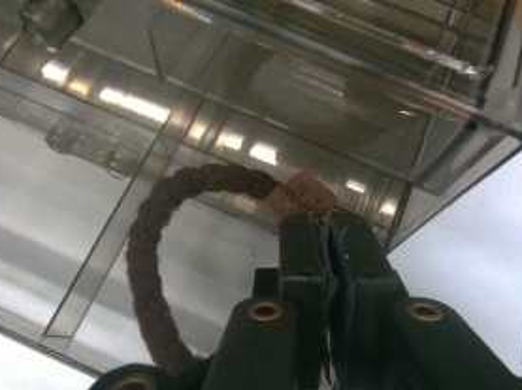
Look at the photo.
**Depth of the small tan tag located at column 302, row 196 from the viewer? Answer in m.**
Maybe 0.097 meters.

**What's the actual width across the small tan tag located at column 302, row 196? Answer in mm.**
Just about 12 millimeters.

